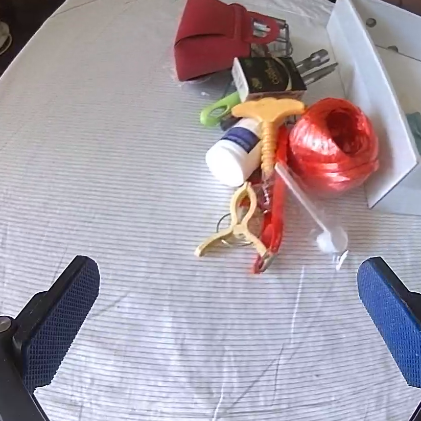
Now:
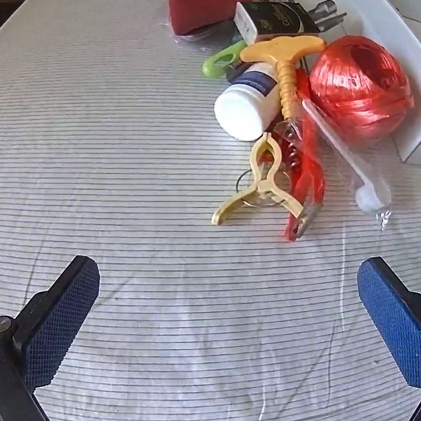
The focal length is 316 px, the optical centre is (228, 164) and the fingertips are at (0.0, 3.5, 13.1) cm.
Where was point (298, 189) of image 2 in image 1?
[265, 234]
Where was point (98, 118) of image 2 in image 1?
[108, 155]
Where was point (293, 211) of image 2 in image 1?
[259, 251]
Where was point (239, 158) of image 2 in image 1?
[223, 200]
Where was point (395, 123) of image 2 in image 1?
[360, 181]
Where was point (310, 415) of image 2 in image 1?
[257, 409]
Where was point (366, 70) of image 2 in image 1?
[336, 136]
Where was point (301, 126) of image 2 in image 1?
[272, 184]
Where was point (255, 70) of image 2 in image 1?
[243, 126]
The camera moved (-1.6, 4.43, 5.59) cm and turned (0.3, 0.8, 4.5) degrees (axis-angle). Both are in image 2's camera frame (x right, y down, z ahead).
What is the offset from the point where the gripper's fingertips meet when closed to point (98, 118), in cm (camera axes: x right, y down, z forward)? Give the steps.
In image 1: (108, 155)
Lens distortion: too large to triangulate
Estimated depth ≈ 26.7 cm
Right of the camera ≈ -11.8 cm
Down from the camera ≈ -4.2 cm
Offset = (right, down, depth) - fingertips = (-11.8, -4.2, 26.7) - (0.0, 3.5, 13.1) = (-11.8, -7.7, 13.6) cm
Between the fingers? no
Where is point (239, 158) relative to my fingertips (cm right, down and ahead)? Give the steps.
In image 1: (223, 200)
Lens distortion: small
Without the rotation = (223, 200) rotated by (-0.3, -0.8, -4.5) degrees = (221, 202)
Shift in y = 202 - 158 = 44 px
Pixels from centre = 202 - 164 = 38 px
Depth = (focal length * move down - pixels from centre * move ahead) / shift = (316 * 4.43 - 38 * 5.59) / 44 = (1399.88 - 212.42) / 44 = 1187.46 / 44 = 27.0 cm
Right of the camera = (x - centre x) * depth / focal length = (239 - 228) * 27.0 / 316 = 0.9 cm
Down from the camera = (y - centre y) * depth / focal length = (158 - 164) * 27.0 / 316 = -0.5 cm
Offset = (right, down, depth) - fingertips = (0.9, -0.5, 27.0) - (0.0, 3.5, 13.1) = (0.9, -4.0, 13.9) cm
Between the fingers? no
